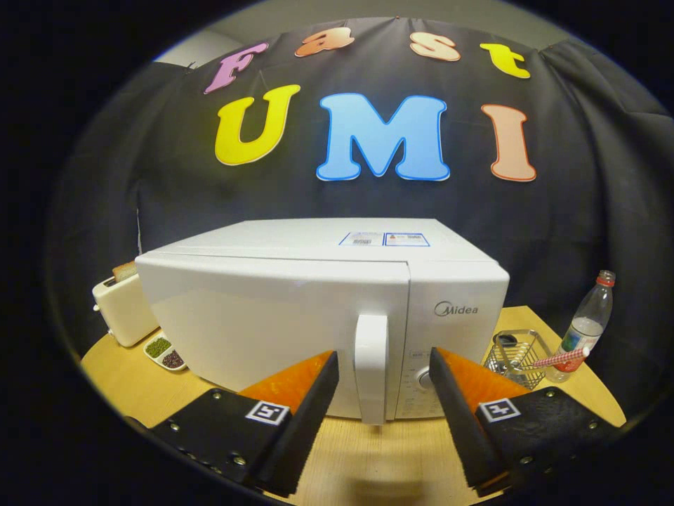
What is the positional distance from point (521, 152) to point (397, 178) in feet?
1.213

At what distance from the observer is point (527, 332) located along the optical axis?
0.724 feet

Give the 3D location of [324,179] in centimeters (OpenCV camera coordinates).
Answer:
(-3.8, -21.7, 57.1)

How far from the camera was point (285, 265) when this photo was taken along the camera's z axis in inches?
5.62

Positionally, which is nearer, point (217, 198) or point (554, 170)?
point (554, 170)

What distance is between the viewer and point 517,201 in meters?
0.453

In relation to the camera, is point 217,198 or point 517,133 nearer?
point 517,133

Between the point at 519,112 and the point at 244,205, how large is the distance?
2.855 feet

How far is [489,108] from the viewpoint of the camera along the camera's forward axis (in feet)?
1.345

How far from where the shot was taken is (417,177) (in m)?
0.519

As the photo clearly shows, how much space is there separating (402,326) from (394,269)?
0.135 ft

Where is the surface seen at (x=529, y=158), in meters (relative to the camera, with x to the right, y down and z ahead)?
(0.503, -0.316, 0.415)

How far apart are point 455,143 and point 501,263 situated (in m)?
0.384

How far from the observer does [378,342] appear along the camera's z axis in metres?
0.115

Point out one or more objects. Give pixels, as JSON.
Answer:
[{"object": "wire basket", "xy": [518, 357]}, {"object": "plastic bottle", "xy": [585, 326]}, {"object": "toaster", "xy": [123, 308]}, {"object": "two-part dish", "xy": [165, 353]}, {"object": "wooden worktop", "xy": [126, 383]}]

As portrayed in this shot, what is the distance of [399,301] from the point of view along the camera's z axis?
123 millimetres

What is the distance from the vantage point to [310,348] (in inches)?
5.87
